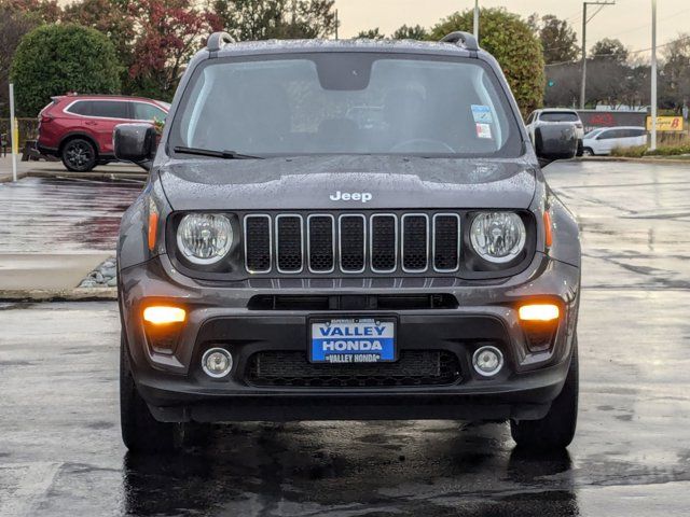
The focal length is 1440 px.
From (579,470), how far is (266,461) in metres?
1.34

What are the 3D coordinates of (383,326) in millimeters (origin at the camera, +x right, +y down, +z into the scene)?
(148, 264, 5555)

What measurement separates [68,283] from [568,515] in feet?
25.9

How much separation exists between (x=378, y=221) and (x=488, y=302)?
0.54m

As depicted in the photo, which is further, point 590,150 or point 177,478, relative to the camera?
point 590,150

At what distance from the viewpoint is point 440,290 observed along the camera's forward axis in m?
5.60

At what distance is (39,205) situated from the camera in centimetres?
2336

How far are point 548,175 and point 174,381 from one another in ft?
105

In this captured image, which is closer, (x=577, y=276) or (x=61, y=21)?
(x=577, y=276)

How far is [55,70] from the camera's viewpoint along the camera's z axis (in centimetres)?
4391

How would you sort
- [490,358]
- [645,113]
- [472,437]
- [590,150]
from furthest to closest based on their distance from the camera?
1. [645,113]
2. [590,150]
3. [472,437]
4. [490,358]

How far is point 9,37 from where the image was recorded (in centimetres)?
5569

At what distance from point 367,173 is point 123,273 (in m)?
1.08

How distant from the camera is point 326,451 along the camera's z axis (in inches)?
253

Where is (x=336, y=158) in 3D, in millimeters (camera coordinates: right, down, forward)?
(-36, -442, 6375)

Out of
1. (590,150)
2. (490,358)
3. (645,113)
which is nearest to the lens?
(490,358)

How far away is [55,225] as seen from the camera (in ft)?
64.1

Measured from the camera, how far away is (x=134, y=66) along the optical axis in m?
56.1

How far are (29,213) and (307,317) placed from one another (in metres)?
16.7

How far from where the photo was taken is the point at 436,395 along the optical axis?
18.5 feet

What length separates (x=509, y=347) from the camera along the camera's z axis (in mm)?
5617

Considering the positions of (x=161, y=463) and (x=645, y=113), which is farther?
(x=645, y=113)

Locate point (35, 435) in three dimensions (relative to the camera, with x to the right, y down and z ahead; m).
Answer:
(-1.45, 0.83, 6.74)
